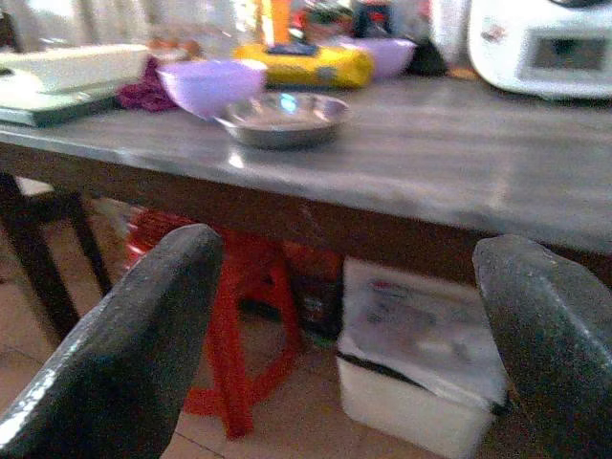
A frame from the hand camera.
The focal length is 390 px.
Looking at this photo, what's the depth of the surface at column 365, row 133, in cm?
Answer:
46.0 centimetres
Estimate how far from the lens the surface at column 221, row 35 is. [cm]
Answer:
99.4 centimetres
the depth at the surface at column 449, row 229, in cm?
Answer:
31.4 centimetres
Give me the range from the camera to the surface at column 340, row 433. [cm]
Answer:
87.7 centimetres
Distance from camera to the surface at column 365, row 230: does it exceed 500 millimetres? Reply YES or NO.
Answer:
NO
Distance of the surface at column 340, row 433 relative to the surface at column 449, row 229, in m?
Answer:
0.736 metres
